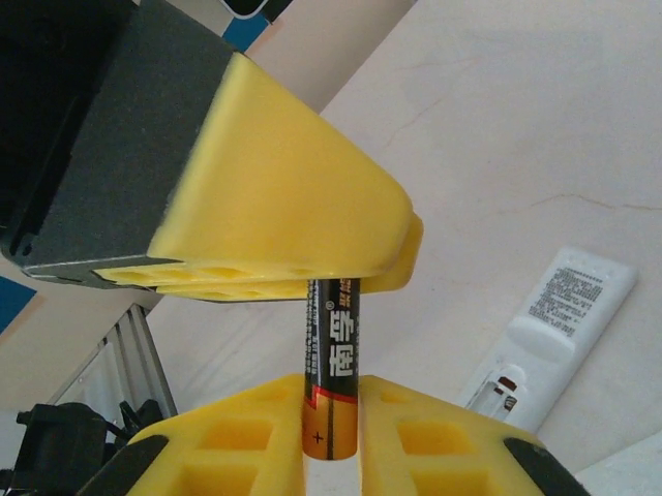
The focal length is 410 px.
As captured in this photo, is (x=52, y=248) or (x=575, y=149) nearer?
(x=52, y=248)

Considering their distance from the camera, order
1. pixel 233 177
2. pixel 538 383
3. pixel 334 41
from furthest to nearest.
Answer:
pixel 334 41
pixel 538 383
pixel 233 177

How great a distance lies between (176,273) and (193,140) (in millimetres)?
25

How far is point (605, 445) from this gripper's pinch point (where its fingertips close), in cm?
22.7

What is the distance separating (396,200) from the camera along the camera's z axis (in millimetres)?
69

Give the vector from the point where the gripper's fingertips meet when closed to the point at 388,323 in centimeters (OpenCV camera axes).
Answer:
(5.2, 3.4, 26.9)

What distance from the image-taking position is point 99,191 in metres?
0.072

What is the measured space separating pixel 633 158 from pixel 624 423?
19.8 centimetres

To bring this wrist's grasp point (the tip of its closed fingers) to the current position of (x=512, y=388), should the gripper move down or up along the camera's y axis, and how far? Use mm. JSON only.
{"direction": "down", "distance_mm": 57}

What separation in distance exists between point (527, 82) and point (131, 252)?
0.459 m

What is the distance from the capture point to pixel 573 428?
0.806 ft

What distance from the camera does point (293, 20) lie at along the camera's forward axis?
0.618 metres

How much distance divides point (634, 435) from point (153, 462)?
0.897 ft

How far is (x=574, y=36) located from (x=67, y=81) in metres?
0.482

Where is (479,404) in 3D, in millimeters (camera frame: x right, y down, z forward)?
(101, 106, 272)

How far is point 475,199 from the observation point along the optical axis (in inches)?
14.86

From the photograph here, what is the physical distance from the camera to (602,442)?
0.235 meters

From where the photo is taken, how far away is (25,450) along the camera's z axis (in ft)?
1.037

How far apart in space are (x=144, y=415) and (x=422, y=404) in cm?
50.1

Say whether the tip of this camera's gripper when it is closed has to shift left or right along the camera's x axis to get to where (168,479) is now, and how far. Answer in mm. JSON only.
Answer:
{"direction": "left", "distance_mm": 23}

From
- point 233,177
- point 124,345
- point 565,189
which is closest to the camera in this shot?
point 233,177

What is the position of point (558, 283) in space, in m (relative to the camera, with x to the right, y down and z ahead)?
(0.160, 0.025, 0.283)

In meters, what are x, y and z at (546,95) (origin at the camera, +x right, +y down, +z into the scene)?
(0.212, -0.149, 0.392)

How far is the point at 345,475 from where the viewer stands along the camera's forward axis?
1.027 feet

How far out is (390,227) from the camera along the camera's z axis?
0.069 meters

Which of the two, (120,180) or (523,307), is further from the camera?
(523,307)

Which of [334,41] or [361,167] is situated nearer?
[361,167]
